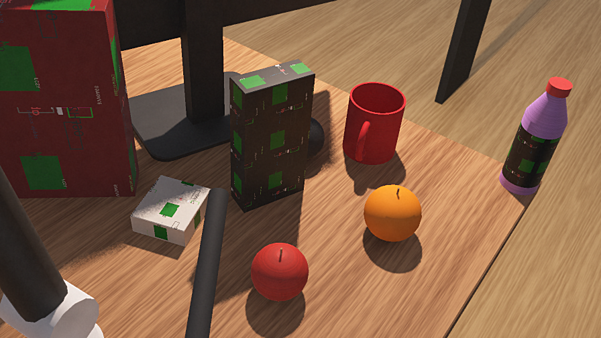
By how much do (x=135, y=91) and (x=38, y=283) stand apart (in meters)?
0.553

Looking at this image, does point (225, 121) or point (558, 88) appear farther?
point (225, 121)

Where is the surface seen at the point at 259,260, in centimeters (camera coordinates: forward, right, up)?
(67.0, -4.7, -10.4)

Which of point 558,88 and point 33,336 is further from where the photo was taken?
point 558,88

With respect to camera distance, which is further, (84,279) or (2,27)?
(84,279)

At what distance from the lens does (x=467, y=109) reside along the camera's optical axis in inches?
89.89

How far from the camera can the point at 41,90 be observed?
0.679 metres

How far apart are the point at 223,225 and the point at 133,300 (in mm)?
169

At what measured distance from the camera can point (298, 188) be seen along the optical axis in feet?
2.720

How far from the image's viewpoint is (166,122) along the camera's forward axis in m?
0.917

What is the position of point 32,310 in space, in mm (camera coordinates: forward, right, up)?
(508, -231, -122)

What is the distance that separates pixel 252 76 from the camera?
2.281 feet

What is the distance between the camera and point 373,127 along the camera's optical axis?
33.20 inches

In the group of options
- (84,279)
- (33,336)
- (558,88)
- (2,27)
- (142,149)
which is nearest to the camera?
(33,336)

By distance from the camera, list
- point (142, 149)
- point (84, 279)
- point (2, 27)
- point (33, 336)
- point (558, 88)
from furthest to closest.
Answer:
1. point (142, 149)
2. point (558, 88)
3. point (84, 279)
4. point (2, 27)
5. point (33, 336)

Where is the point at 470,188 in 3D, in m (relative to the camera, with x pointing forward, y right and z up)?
(0.867, 0.251, -0.028)

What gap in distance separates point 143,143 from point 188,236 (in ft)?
0.675

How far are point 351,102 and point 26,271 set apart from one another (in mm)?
509

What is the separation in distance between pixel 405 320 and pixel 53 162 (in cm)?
48.1

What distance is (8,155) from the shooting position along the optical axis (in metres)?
0.738

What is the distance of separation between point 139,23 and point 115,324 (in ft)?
1.290

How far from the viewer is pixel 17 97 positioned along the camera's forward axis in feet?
2.241

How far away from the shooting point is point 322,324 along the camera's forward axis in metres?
0.675
